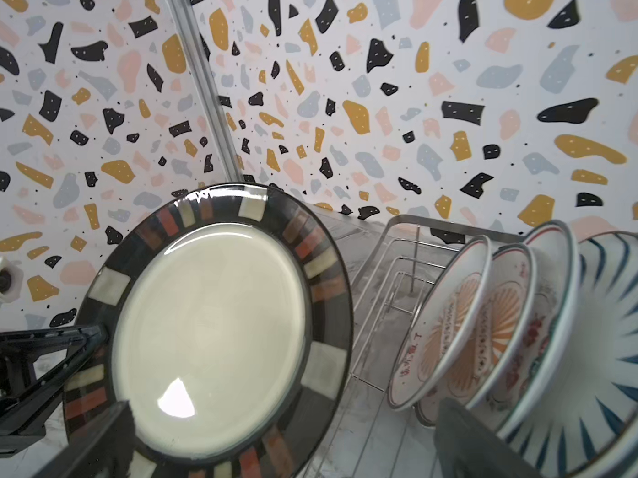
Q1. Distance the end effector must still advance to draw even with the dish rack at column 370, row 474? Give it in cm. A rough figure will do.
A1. About 12 cm, forward only.

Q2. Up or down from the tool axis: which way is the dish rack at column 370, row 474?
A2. It's down in the gripper's frame.

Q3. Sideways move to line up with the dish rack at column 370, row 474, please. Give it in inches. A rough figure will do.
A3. Maybe 3 in to the right.

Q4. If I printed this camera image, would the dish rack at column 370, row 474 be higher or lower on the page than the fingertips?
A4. In the camera image, the dish rack at column 370, row 474 appears lower than the fingertips.

